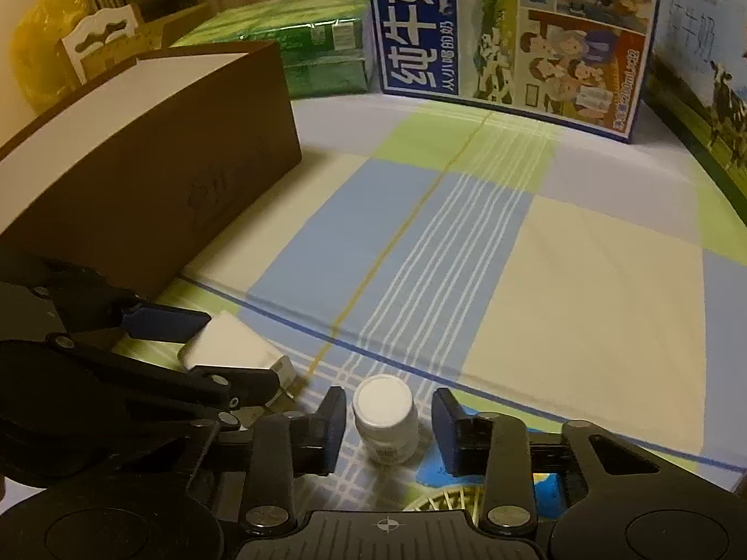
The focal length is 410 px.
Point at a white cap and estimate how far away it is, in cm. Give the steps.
Location: (387, 425)
Edge pixels: (354, 424), (418, 415)
Size in pixels = sqrt((418 - 354)**2 + (424 - 415)**2) = 65 px
True size ~ 2.6 cm
Distance = focal length * true size / size in pixels = 410 * 2.6 / 65 = 16.4 cm
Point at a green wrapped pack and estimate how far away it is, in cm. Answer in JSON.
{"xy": [300, 44], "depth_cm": 38.8}
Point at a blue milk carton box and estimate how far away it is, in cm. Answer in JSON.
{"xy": [499, 17], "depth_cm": 31.0}
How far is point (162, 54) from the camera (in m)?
0.34
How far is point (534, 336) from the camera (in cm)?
22.4
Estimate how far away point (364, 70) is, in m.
0.41
